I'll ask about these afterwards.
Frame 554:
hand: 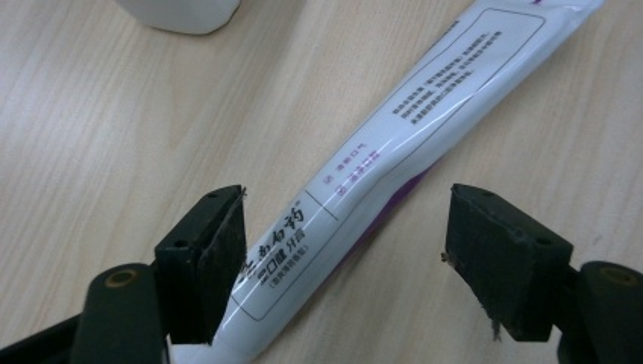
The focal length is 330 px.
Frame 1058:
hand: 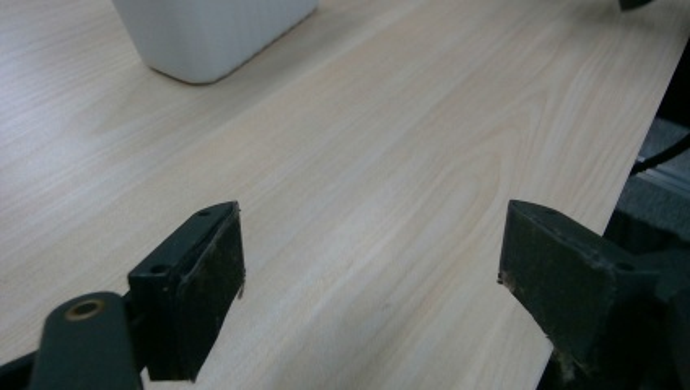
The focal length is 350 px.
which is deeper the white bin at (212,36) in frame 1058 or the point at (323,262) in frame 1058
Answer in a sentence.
When the white bin at (212,36) in frame 1058 and the point at (323,262) in frame 1058 are compared by camera distance, the farther is the white bin at (212,36) in frame 1058.
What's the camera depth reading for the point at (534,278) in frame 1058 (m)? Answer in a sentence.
The point at (534,278) in frame 1058 is at a depth of 0.084 m.
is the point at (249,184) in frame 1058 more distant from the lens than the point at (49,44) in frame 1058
No
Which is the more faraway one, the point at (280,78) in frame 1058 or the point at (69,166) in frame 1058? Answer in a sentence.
For the point at (280,78) in frame 1058 versus the point at (69,166) in frame 1058, the deeper object is the point at (280,78) in frame 1058.
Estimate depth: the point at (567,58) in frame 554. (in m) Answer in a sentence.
The point at (567,58) in frame 554 appears at a camera distance of 0.134 m.
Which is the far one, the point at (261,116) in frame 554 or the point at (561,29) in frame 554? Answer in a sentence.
From the camera's viewpoint, the farther of the point at (261,116) in frame 554 and the point at (561,29) in frame 554 is the point at (261,116) in frame 554.
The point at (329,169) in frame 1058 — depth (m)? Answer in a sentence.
Seen from the camera, the point at (329,169) in frame 1058 lies at a depth of 0.187 m.
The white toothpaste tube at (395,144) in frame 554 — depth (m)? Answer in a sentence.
Looking through the camera, the white toothpaste tube at (395,144) in frame 554 is about 0.114 m away.
